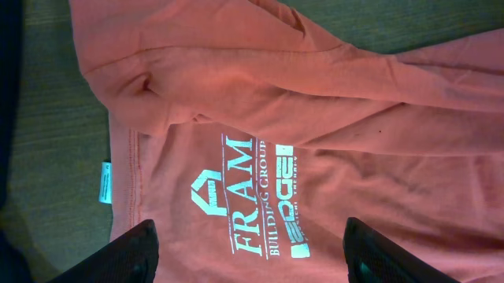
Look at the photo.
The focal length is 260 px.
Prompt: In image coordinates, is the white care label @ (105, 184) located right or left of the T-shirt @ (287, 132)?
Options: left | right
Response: left

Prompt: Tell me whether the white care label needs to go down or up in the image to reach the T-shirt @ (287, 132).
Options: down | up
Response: up

